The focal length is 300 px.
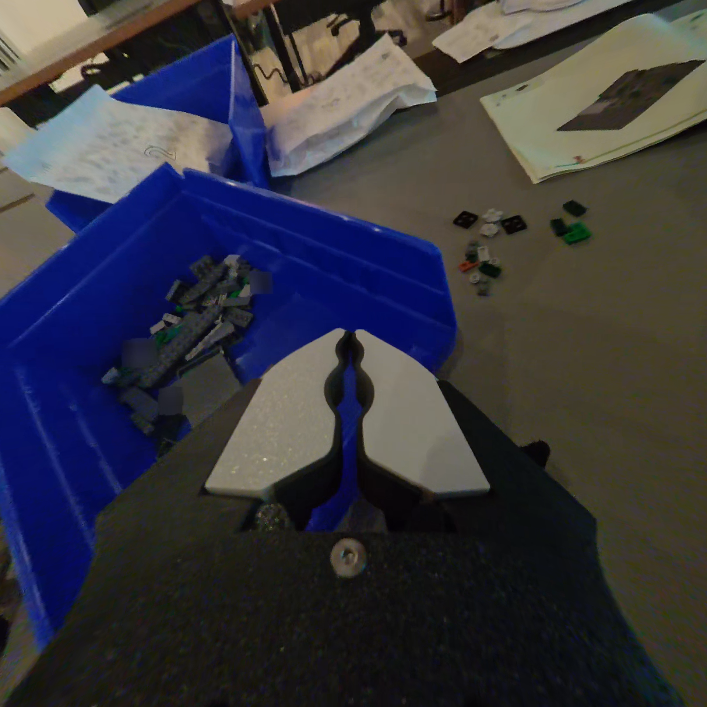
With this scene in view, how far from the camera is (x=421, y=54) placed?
455 mm

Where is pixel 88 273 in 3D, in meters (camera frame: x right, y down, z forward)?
(-0.232, -0.070, 0.259)

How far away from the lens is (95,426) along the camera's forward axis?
222mm

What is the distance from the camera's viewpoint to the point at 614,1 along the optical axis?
0.37m

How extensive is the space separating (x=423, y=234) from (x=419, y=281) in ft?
0.50

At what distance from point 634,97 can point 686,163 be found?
0.09 meters

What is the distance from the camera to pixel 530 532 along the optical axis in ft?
0.19

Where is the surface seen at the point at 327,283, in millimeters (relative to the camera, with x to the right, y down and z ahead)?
(-20, -54, 229)

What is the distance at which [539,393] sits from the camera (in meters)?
0.19

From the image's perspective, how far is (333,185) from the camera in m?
0.36

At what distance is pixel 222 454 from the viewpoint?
2.76 inches

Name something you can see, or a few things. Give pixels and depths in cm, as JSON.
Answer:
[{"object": "paper bag", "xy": [107, 149], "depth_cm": 36.4}, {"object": "blue bin", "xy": [344, 245], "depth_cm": 18.0}, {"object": "grey table", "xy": [573, 382], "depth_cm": 19.0}]

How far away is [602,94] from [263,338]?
41.0 centimetres

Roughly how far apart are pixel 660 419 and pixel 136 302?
1.372 ft

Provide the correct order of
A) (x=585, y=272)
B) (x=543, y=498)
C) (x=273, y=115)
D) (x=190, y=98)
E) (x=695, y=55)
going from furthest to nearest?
(x=273, y=115), (x=190, y=98), (x=695, y=55), (x=585, y=272), (x=543, y=498)

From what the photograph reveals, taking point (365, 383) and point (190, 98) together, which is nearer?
point (365, 383)

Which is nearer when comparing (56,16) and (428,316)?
(428,316)

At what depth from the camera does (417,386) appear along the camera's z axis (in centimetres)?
9.3
